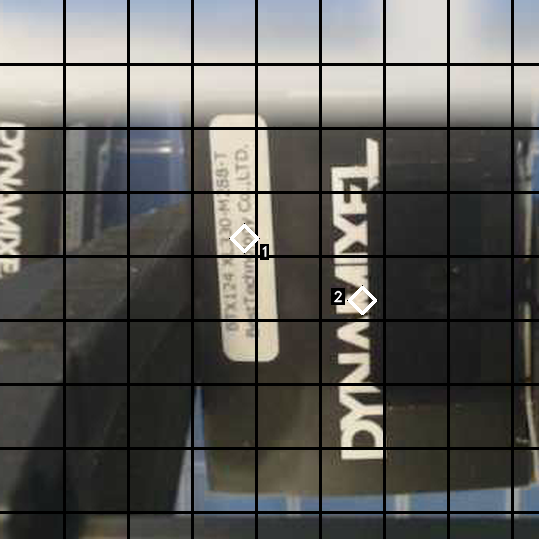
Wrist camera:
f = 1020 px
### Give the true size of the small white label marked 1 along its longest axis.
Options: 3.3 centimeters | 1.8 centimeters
3.3 centimeters

